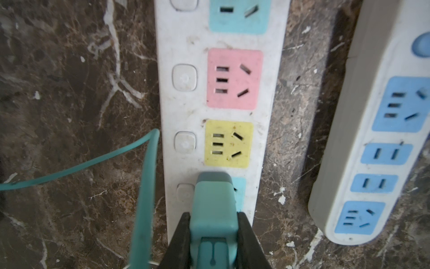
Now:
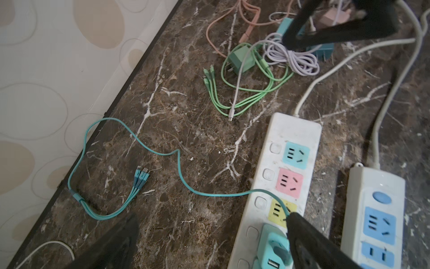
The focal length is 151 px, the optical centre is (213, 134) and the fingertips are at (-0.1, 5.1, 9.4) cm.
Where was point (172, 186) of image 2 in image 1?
[40, 158]
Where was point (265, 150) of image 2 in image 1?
[161, 11]
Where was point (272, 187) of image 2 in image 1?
[200, 104]
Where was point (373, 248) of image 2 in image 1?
[382, 148]
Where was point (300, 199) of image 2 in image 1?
[259, 109]
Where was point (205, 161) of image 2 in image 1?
[66, 90]
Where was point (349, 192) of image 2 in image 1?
[353, 55]
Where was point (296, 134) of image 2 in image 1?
out of view
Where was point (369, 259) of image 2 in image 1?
[370, 165]
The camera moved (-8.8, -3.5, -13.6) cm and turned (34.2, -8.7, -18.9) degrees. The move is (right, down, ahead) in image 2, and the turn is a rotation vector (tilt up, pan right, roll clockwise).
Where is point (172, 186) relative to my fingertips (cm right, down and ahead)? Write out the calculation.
Match in image 1: (40, 158)
Lens distortion: small
Without the rotation = (40, 158) rotated by (-34.2, 8.7, 18.9) degrees = (50, 194)
Shift in x = 50 - 172 = -122 px
Pixels from centre = 50 - 213 = -163 px
Depth = (focal length * move right - pixels from centre * move ahead) / shift = (151 * (-8.8) - (-163) * (-13.6)) / (-122) = (-1328.8 - 2216.8) / (-122) = -3545.6 / (-122) = 29.1 cm
Right of the camera: about -7.9 cm
Down from the camera: about 9.4 cm
From the fingertips = (right, down, depth) - fingertips = (-7.9, 9.4, 29.1) - (-0.1, 5.1, 9.4) = (-7.8, 4.3, 19.7) cm
If I closed now, would that point be between the fingertips? no
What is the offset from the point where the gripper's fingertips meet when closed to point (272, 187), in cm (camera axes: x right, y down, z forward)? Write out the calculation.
Match in image 1: (200, 104)
Lens distortion: small
Without the rotation = (200, 104) rotated by (-34.2, 8.7, 18.9) degrees = (218, 198)
Shift in x = 218 - 272 = -54 px
Pixels from centre = 218 - 213 = 5 px
Depth = (focal length * move right - pixels from centre * move ahead) / shift = (151 * (-8.8) - 5 * (-13.6)) / (-54) = (-1328.8 - (-68)) / (-54) = -1260.8 / (-54) = 23.3 cm
Right of the camera: about 9.2 cm
Down from the camera: about 7.6 cm
From the fingertips = (right, down, depth) - fingertips = (9.2, 7.6, 23.3) - (-0.1, 5.1, 9.4) = (9.3, 2.5, 13.9) cm
If I closed now, would that point be between the fingertips? no
